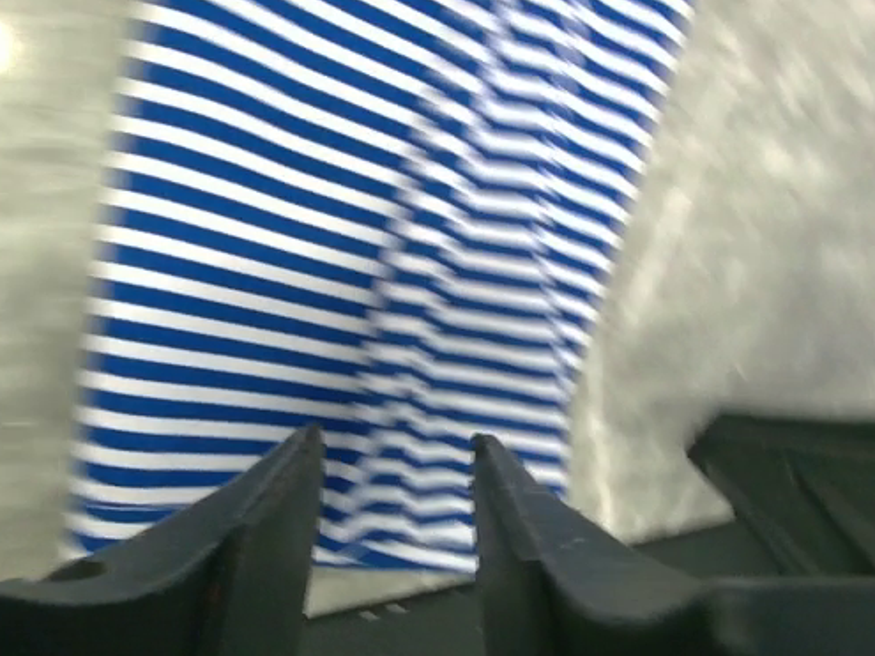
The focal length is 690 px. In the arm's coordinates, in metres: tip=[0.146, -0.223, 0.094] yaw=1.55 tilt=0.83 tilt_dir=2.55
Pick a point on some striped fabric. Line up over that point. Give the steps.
Striped fabric: at (384, 133)
Spot straight below the gripper: (273, 371)
Error right in the picture ≈ 0.037 m
Error up in the picture ≈ 0.074 m
Picture right, in the arm's axes = (cos(yaw), sin(yaw)) = (cos(1.55), sin(1.55)) = (0.021, 1.000)
Picture up, in the arm's axes = (-sin(yaw), cos(yaw)) = (-1.000, 0.021)
Move = error right * picture right + error up * picture up = 0.037 * (0.021, 1.000) + 0.074 * (-1.000, 0.021) = (-0.073, 0.039) m
New position = tip + move = (0.146, -0.223) + (-0.073, 0.039) = (0.073, -0.184) m
Length of the move = sqrt((-0.073)^2 + 0.039^2) = 0.083 m
Lined up already (within 0.02 m)? 0.083 >= 0.02, so no
